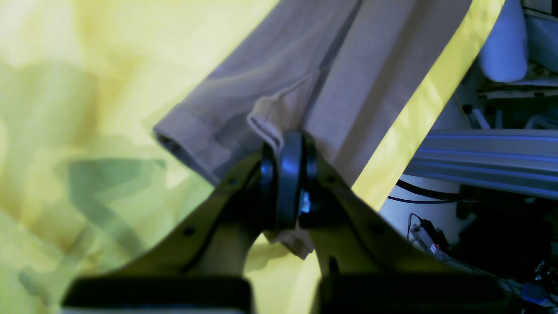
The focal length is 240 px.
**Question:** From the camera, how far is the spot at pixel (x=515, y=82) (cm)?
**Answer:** 124.7cm

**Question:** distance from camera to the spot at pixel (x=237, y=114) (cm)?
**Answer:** 14.8cm

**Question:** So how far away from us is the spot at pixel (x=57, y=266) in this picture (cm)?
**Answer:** 11.8cm

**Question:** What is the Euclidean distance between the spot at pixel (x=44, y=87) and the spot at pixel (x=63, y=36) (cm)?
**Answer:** 2.6cm

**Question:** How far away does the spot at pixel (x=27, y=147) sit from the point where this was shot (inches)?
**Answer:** 4.3in

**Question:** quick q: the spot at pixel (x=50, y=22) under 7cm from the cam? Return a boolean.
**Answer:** False

